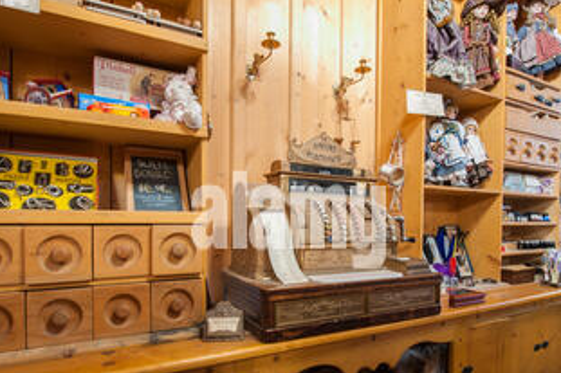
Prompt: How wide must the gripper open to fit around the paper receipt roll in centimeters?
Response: 8 centimetres

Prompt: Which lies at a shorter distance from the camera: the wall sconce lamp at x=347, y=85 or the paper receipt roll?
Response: the paper receipt roll

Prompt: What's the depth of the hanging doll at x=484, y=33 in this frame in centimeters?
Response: 186 centimetres

